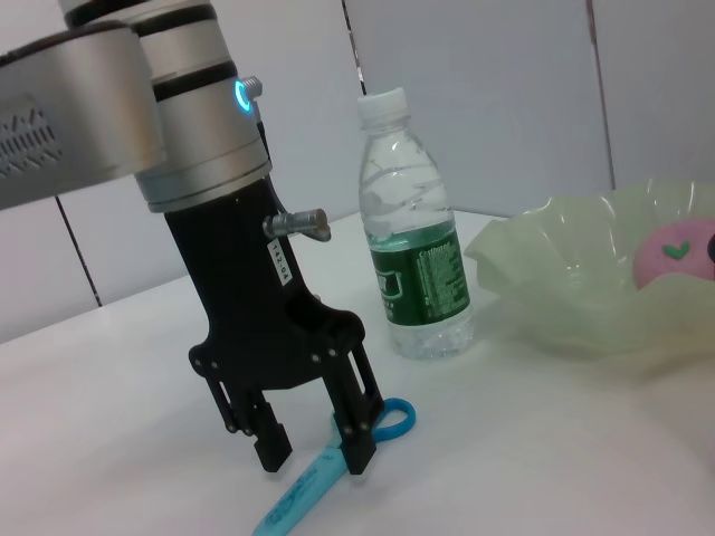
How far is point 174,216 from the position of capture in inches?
11.16

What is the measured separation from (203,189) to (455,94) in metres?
0.514

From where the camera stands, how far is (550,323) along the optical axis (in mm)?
409

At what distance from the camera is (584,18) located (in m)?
0.548

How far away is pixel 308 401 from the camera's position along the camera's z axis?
44.5 centimetres

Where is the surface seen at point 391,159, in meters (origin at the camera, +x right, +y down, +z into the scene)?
(0.016, -0.069, 0.420)

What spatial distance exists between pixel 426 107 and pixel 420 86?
25mm

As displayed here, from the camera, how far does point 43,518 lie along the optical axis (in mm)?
389

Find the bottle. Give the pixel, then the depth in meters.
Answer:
(413, 236), 0.425 meters

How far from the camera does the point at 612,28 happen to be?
528 millimetres

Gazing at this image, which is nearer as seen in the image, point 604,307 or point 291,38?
point 604,307

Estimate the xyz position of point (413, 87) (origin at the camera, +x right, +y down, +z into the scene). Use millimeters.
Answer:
(57, -214, 796)

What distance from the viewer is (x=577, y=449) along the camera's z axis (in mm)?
332

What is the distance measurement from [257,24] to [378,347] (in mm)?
497

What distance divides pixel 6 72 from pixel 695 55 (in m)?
0.442

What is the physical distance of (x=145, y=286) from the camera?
0.822 metres

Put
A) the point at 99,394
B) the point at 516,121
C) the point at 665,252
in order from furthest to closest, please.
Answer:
the point at 516,121 → the point at 99,394 → the point at 665,252

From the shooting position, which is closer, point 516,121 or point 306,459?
point 306,459
